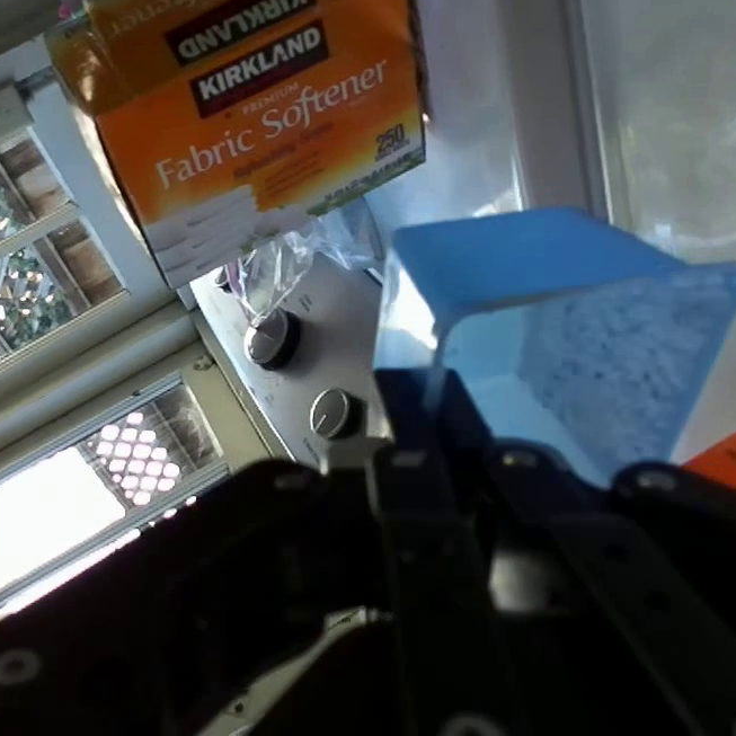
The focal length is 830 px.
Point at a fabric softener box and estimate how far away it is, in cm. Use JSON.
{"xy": [268, 104], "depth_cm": 45.1}
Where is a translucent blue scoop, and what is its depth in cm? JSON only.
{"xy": [538, 257], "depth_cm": 16.5}
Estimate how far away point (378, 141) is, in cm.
50.2
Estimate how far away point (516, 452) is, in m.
0.13
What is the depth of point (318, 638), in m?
0.12
